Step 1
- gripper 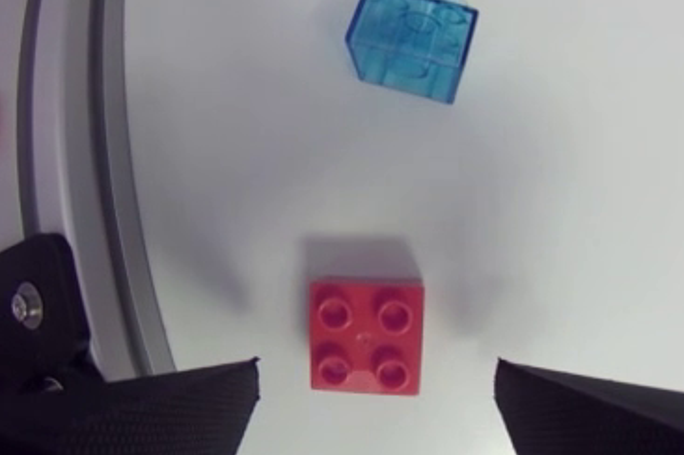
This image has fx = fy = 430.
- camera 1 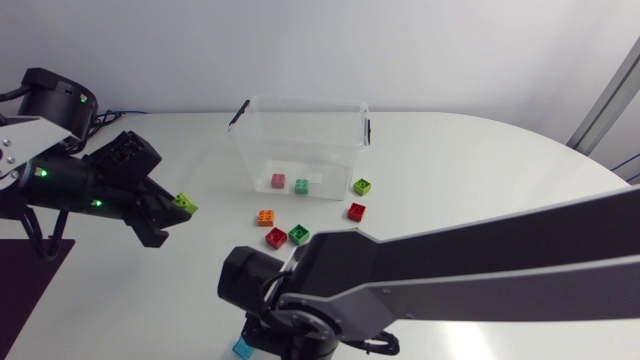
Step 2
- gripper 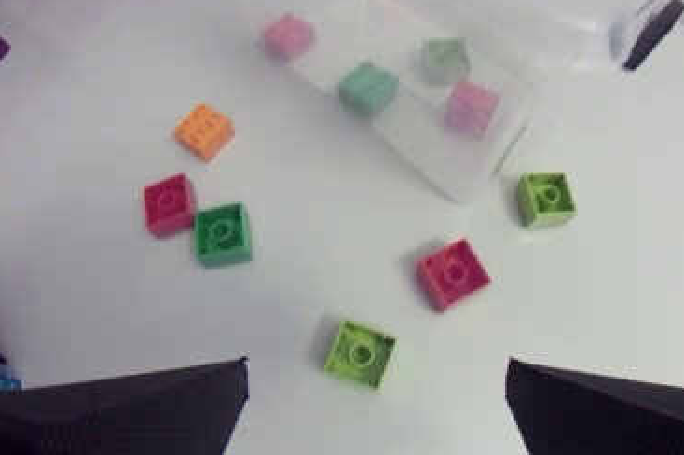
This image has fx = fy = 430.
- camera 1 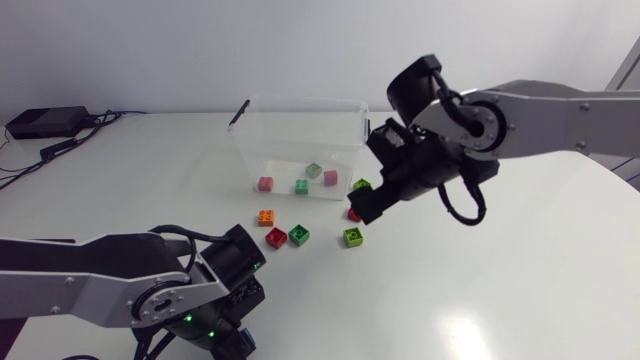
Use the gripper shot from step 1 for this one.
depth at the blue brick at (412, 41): 10 centimeters
